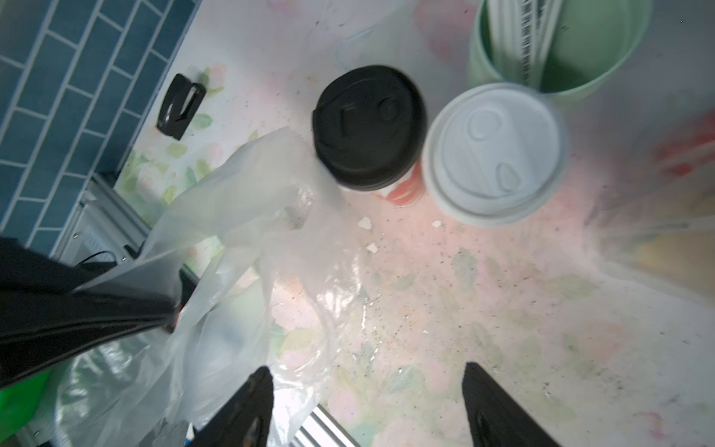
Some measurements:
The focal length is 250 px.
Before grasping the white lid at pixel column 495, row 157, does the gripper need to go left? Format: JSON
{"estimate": false}

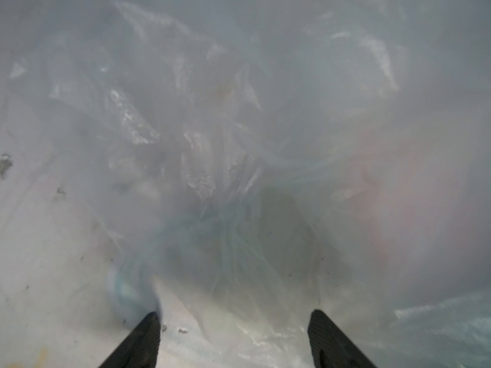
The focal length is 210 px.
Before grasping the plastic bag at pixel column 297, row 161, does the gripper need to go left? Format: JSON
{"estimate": false}

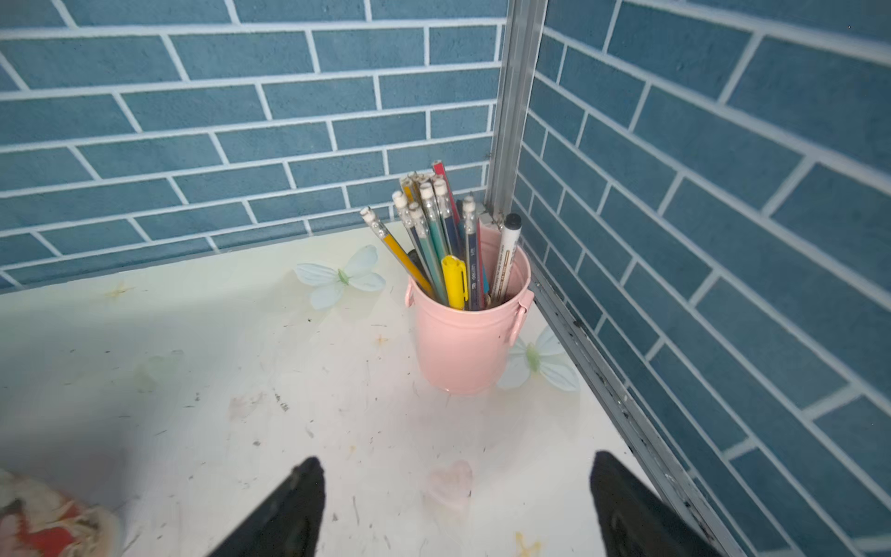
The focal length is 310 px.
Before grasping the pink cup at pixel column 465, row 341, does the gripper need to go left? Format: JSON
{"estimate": false}

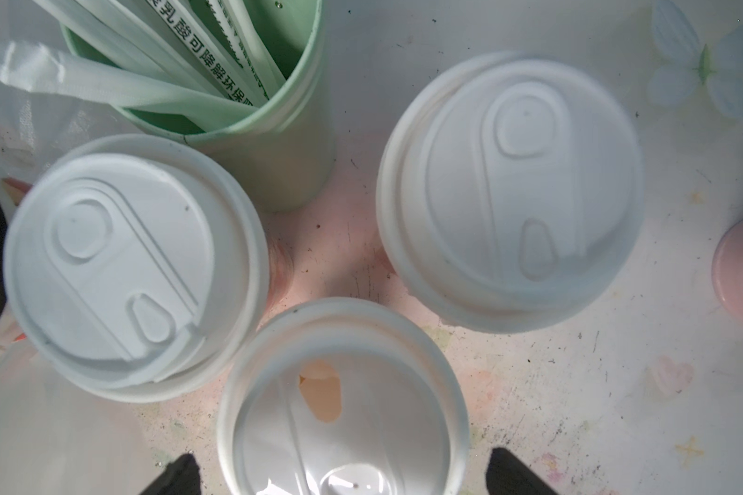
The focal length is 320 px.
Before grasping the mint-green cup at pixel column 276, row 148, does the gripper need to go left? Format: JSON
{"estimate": true}

